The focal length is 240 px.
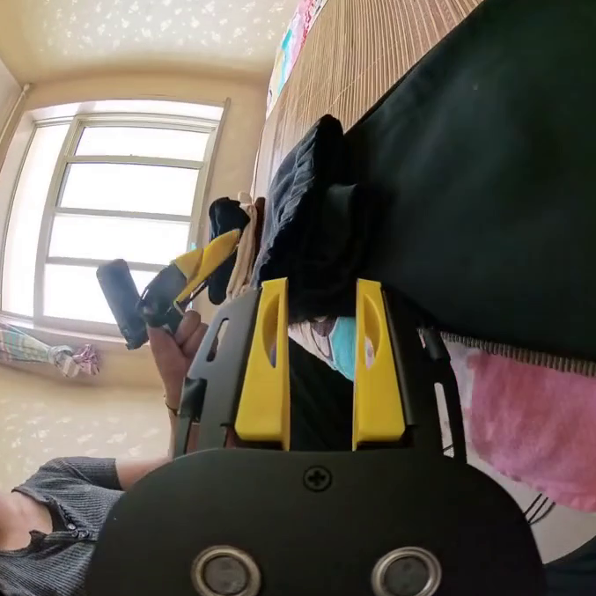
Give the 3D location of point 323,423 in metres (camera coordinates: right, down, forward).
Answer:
(0.050, 0.262, 0.479)

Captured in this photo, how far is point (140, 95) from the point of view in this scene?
1500mm

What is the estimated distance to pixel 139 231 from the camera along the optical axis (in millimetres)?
1888

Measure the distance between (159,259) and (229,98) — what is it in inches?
61.93

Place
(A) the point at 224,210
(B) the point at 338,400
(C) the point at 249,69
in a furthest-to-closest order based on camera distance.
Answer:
(C) the point at 249,69, (A) the point at 224,210, (B) the point at 338,400

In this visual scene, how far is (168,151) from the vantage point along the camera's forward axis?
191.1 cm

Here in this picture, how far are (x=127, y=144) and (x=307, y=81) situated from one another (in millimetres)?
2204

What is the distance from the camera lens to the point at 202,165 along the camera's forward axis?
6.472 ft

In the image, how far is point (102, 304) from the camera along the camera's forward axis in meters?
1.798

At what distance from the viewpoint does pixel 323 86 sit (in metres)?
0.451

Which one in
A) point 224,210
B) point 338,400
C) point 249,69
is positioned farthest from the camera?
point 249,69

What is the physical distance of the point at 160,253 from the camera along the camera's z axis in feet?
6.432

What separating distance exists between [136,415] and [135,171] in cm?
202.5

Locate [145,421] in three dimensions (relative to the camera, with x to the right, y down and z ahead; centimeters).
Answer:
(-100.8, 80.6, 134.2)

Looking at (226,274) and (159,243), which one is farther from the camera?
(159,243)

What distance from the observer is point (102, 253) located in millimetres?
1786

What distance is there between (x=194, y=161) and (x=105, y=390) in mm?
2090

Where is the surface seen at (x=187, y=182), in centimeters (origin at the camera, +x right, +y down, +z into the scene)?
(-102.5, -103.3, 198.5)

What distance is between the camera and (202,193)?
6.247 ft

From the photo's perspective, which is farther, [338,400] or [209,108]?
[209,108]

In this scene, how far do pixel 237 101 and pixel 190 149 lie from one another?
621 millimetres

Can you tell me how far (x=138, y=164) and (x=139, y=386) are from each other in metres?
1.945

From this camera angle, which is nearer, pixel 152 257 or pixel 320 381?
pixel 320 381
